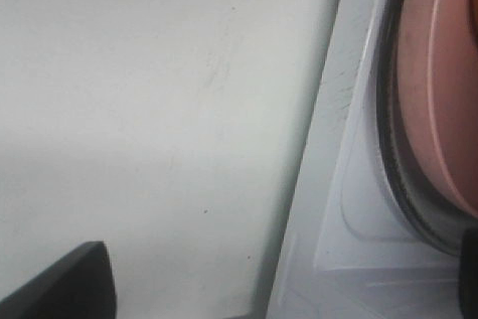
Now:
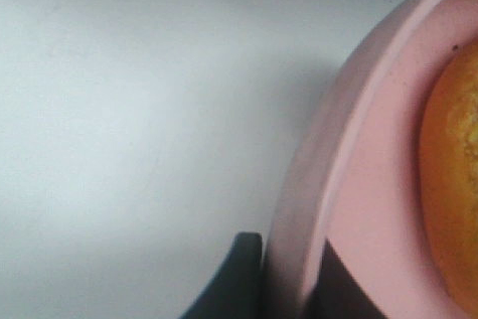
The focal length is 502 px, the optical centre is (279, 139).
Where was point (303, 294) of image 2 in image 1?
moved
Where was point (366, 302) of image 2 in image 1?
on the gripper
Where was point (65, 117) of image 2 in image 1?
out of view
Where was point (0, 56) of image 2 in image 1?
out of view
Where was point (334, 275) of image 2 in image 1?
on the gripper
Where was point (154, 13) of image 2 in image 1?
out of view
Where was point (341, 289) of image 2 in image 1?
on the gripper
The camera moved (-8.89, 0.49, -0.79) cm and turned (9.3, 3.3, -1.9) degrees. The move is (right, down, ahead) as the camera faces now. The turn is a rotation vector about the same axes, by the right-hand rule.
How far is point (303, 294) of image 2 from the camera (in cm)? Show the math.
In image 1: it moved, so can't triangulate
Depth by eye ≈ 9.2 cm
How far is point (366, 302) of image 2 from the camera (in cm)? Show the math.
In image 1: it moves with the camera, so can't triangulate
Depth by eye ≈ 8.9 cm
